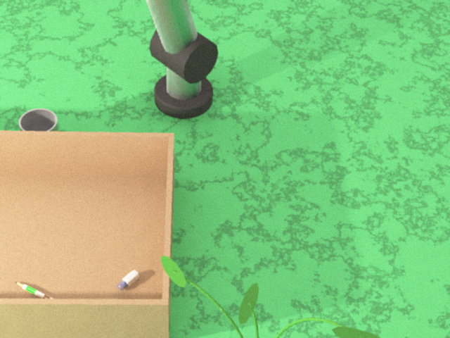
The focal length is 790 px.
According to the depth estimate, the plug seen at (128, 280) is 1.44 metres from the camera.
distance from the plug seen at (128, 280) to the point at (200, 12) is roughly 0.86 metres
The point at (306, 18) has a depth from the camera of 2.05 metres.
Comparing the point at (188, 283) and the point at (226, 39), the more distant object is the point at (226, 39).
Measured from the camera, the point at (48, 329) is 1.33 metres away.
